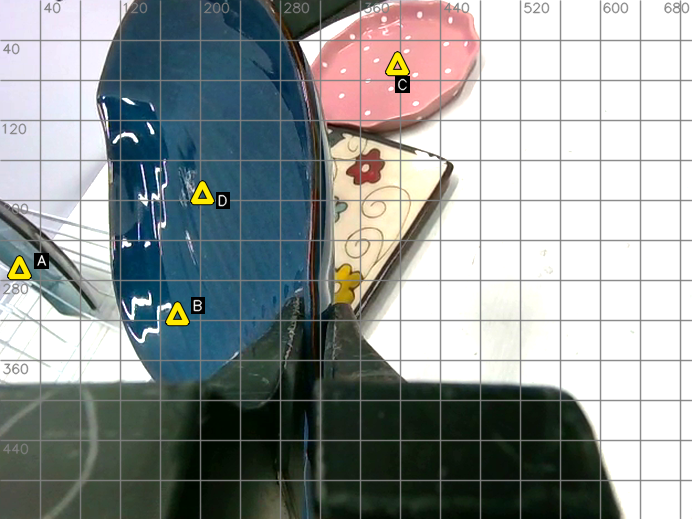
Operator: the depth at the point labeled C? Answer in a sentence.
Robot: I'd say 49 cm.
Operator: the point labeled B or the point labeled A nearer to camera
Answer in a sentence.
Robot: The point labeled B is nearer.
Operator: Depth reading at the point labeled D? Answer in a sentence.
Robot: It's about 19 cm away.
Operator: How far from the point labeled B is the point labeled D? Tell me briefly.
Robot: roughly 6 cm
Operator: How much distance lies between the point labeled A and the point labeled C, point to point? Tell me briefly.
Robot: Looks like 45 cm.
